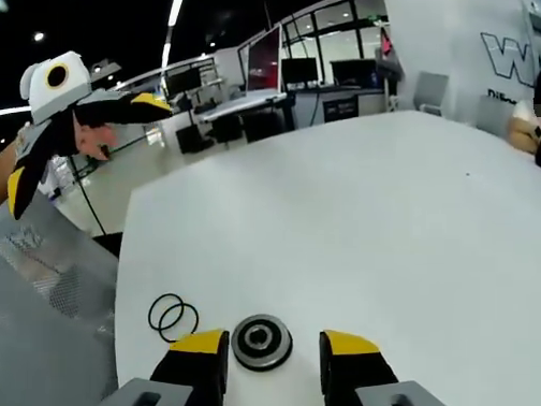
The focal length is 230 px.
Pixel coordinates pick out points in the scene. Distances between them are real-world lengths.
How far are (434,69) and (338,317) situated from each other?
2254 millimetres

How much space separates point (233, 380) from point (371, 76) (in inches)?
100.39

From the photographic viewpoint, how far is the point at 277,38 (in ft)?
1.790

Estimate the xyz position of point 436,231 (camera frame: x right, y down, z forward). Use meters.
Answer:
(0.194, 0.030, 0.213)

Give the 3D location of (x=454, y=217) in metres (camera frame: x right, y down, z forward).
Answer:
(0.240, 0.014, 0.225)

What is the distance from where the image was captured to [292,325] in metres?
0.159

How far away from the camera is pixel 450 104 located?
4.491 ft

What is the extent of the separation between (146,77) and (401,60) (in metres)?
4.787

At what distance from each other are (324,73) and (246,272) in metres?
3.734

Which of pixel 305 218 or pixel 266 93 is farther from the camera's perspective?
pixel 266 93

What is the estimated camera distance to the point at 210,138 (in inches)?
141.69

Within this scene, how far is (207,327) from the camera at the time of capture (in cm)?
16.8

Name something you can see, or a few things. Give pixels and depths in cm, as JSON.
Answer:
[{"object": "wheel", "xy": [261, 339], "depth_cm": 13.5}]

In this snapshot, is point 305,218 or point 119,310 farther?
point 305,218

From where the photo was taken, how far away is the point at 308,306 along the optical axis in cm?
17.2

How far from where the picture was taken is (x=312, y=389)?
0.111m

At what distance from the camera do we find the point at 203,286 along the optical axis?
21.0 cm

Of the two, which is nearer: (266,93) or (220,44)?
(266,93)
